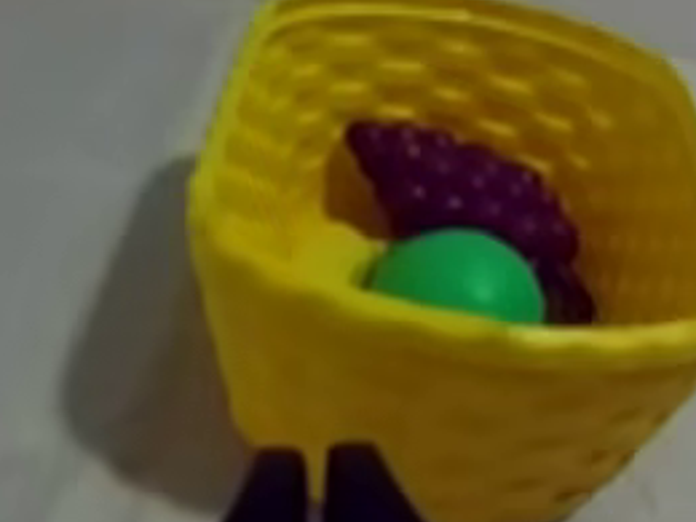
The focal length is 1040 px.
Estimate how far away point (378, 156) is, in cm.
46.7
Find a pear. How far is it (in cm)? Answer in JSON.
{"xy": [456, 277], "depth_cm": 37.9}
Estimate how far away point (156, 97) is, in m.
0.582
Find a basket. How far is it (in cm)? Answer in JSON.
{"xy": [464, 405], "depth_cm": 29.5}
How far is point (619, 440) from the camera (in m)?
0.316
